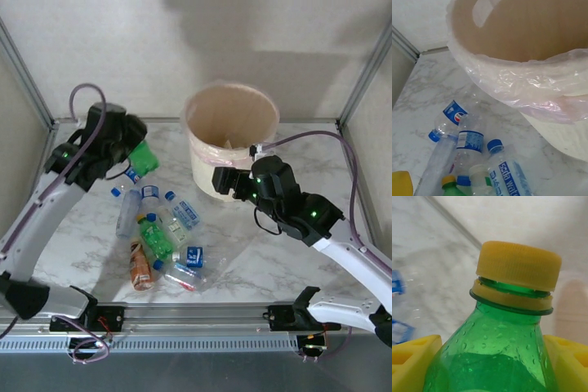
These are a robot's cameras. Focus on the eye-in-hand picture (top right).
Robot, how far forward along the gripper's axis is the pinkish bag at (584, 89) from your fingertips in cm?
6.8 cm.
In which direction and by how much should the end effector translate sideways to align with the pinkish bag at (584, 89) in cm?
Right 5.5 cm.
